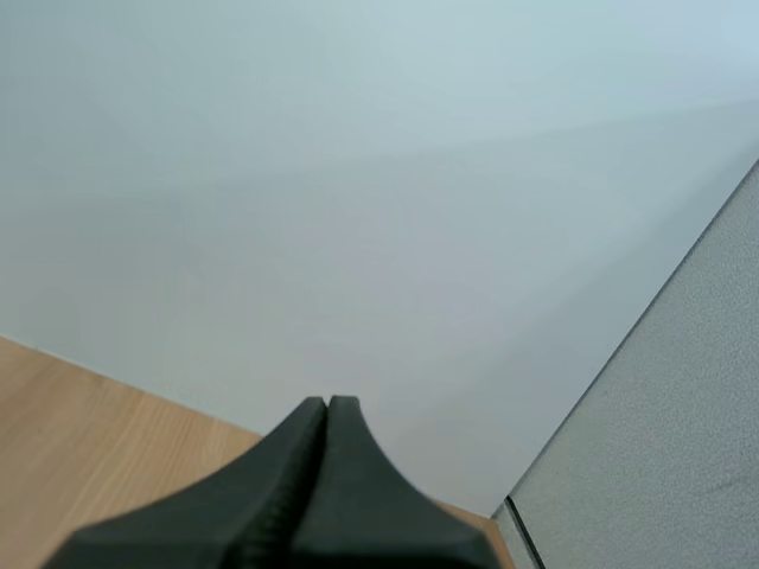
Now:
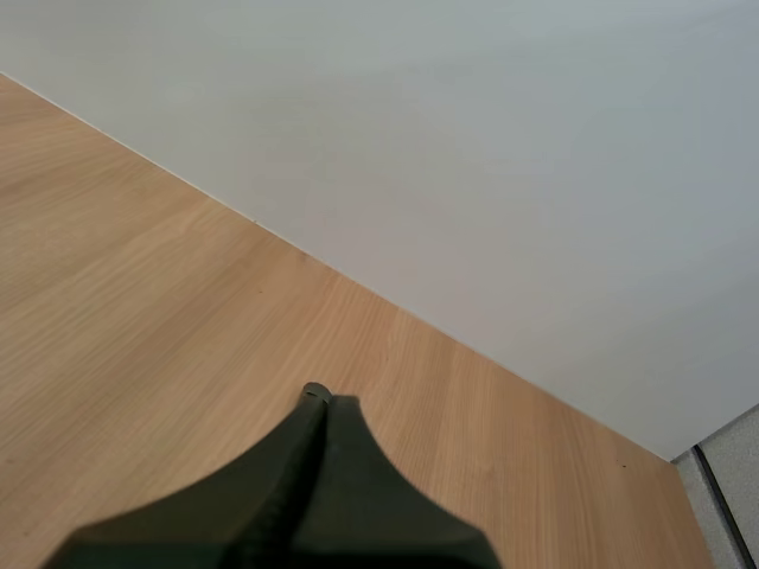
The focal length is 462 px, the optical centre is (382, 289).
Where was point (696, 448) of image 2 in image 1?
[508, 499]
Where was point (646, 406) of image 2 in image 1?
[461, 470]
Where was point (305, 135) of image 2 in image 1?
[91, 254]
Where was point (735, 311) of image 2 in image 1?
[508, 374]
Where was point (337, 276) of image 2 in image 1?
[141, 396]
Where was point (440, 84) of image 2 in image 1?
[228, 203]
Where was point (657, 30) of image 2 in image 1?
[402, 160]
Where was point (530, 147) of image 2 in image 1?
[318, 254]
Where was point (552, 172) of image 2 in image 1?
[341, 274]
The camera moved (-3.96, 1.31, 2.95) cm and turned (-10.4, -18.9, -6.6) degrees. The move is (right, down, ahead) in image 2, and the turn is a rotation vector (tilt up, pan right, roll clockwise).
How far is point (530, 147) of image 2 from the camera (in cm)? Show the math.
In image 1: (318, 254)
Lens distortion: small
With the camera's turn undone = (318, 254) rotated by (10.4, 18.9, 6.6) degrees = (482, 168)
Parallax in x = 482 - 530 = -48 px
Pixels from centre = 482 - 382 = 100 px
Depth = (focal length * move right - pixels from centre * move ahead) / parallax = (462 * (-3.96) - 100 * 2.95) / (-48) = (-1829.52 - 295) / (-48) = -2124.52 / (-48) = 44.3 cm
